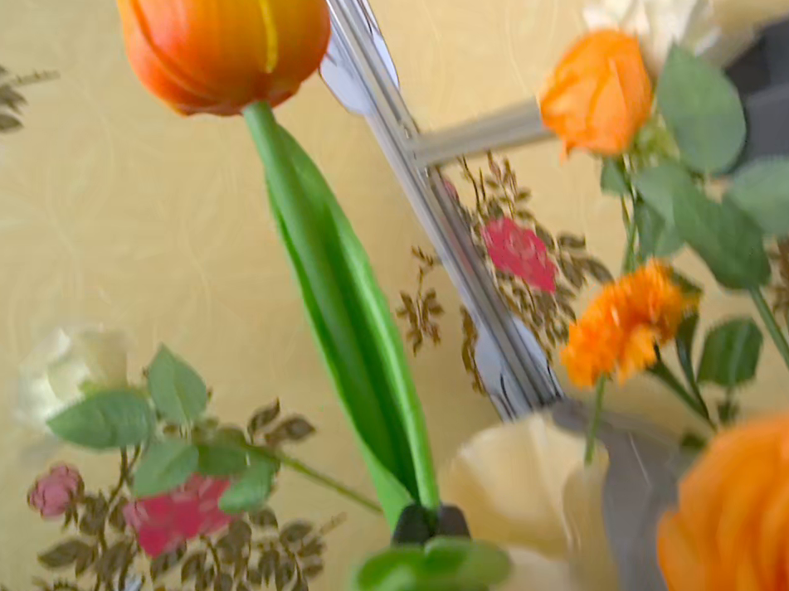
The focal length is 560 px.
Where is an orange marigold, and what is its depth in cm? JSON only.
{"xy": [632, 318], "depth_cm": 25.9}
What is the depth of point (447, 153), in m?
0.682
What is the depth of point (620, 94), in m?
0.290
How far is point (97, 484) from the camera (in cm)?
59.2
